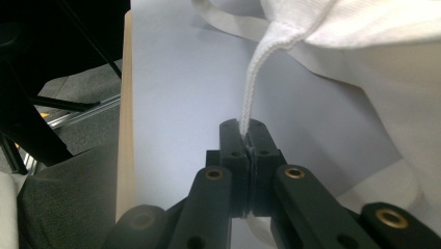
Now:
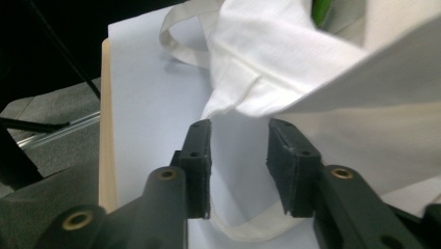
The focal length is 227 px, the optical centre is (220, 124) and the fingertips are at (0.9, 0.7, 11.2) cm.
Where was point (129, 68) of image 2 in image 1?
[152, 40]
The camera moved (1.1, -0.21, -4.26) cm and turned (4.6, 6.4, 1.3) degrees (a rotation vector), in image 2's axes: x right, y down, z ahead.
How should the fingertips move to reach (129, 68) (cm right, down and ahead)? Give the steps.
In image 1: (152, 40)
Lens distortion: small
Corrected for the turn = (152, 40) rotated by (-4.6, -6.4, -1.3) degrees = (124, 59)
Disparity in y = 59 − 68 = -9 px, too small to triangulate
Depth by eye ≈ 32.6 cm
Right of the camera = (x − centre x) × depth / focal length = (129 − 220) × 32.6 / 227 = -13.1 cm
Down from the camera = (y − centre y) × depth / focal length = (68 − 124) × 32.6 / 227 = -8.0 cm
Offset = (right, down, depth) − fingertips = (-13.1, -8.0, 32.6) − (0.9, 0.7, 11.2) = (-14.0, -8.7, 21.4) cm
Between the fingers? no
